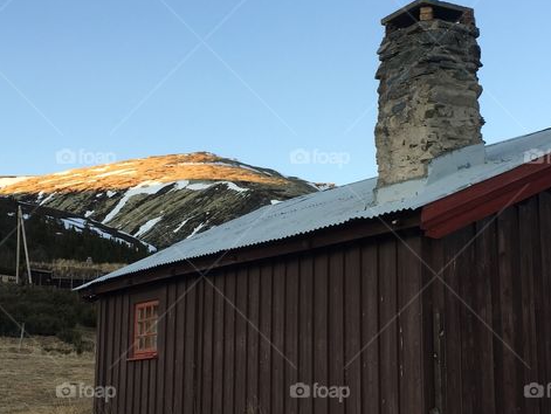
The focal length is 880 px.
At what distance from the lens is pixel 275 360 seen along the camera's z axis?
10834 mm

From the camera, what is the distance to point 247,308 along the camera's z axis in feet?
37.9

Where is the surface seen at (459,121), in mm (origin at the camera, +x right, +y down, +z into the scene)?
(2263, -1056, 10861)

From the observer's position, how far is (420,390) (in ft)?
28.2

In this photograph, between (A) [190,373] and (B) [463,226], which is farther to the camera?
(A) [190,373]

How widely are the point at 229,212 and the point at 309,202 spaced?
62347 mm

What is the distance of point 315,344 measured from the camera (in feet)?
33.5

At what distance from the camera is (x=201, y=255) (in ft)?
40.3

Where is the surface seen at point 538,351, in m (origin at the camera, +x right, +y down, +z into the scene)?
(2.79, 1.53, 9.28)

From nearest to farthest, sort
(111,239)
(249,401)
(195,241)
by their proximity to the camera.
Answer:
(249,401) < (195,241) < (111,239)

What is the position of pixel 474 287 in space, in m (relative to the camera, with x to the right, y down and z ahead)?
(2.05, 0.83, 9.02)

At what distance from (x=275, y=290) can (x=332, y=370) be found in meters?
1.52

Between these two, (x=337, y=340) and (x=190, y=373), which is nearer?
(x=337, y=340)

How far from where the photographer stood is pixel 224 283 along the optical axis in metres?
12.1

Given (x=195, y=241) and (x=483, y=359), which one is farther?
(x=195, y=241)

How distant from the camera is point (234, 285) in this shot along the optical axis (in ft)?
38.9

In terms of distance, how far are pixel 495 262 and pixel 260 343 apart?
3364 millimetres

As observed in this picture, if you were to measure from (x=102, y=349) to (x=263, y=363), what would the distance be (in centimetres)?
545

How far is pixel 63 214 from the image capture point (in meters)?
73.7

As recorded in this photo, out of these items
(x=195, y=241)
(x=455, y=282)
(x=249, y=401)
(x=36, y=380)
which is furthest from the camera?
(x=36, y=380)

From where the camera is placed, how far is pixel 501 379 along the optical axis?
897 centimetres

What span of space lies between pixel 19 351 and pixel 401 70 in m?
19.8

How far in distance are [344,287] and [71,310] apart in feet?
86.5
